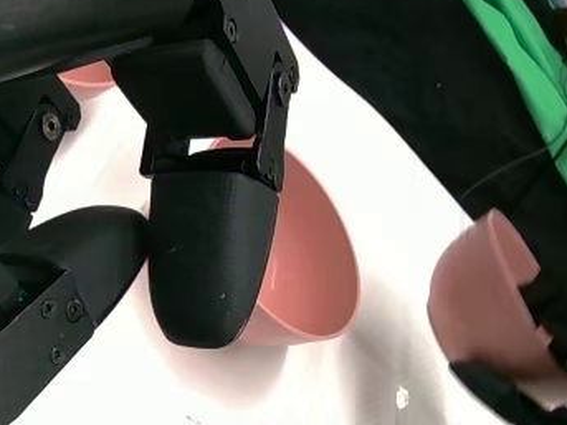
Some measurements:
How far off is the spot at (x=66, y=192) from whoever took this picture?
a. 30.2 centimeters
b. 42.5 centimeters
a. 30.2 centimeters

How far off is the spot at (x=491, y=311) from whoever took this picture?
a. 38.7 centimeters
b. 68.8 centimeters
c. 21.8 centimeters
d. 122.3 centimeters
a. 38.7 centimeters

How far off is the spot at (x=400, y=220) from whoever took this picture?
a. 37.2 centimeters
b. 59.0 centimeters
b. 59.0 centimeters

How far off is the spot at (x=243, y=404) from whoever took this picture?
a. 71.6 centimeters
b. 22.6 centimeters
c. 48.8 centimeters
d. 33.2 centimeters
d. 33.2 centimeters

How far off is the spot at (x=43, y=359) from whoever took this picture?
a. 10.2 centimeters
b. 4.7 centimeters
a. 10.2 centimeters

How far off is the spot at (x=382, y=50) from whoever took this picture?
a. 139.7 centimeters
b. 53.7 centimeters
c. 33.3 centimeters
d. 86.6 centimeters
d. 86.6 centimeters

